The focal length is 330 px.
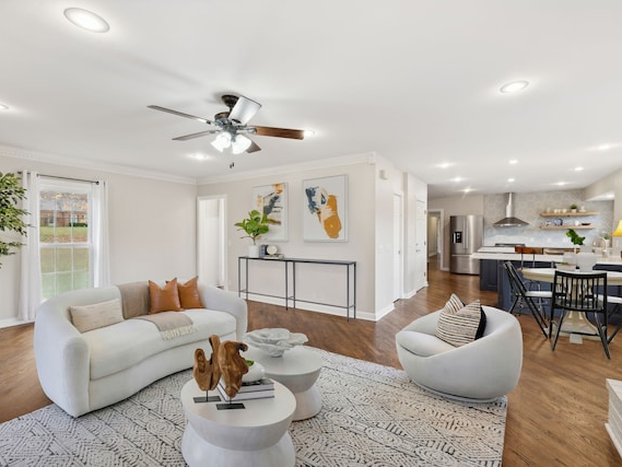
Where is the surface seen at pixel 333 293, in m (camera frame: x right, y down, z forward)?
(0.37, 0.95, 5.22)

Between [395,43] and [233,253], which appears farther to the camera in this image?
[233,253]

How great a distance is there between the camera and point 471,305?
104 inches

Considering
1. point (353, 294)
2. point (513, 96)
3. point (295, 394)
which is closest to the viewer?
point (295, 394)

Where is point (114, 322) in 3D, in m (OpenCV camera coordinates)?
(-1.81, 0.82, 3.10)

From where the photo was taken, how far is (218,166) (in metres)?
5.90

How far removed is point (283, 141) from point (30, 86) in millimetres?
2432

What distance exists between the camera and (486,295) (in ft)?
21.9

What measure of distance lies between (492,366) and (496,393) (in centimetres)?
23

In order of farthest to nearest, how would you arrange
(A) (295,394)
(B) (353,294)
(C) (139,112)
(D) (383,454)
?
(B) (353,294) > (C) (139,112) > (A) (295,394) > (D) (383,454)

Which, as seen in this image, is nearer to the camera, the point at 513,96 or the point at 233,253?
the point at 513,96

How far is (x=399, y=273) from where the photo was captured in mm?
6175

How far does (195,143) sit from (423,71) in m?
3.09

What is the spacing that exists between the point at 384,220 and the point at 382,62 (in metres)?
3.12

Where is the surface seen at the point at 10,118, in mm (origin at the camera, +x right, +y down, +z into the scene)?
(-3103, -1186, 3512)

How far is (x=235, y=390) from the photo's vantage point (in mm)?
1777

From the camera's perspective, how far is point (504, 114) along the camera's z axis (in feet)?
10.4

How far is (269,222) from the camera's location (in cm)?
597

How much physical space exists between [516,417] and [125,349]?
291 centimetres

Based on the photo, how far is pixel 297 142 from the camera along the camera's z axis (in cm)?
426

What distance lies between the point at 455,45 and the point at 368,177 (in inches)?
112

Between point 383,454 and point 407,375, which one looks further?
point 407,375

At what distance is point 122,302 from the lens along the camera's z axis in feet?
11.0
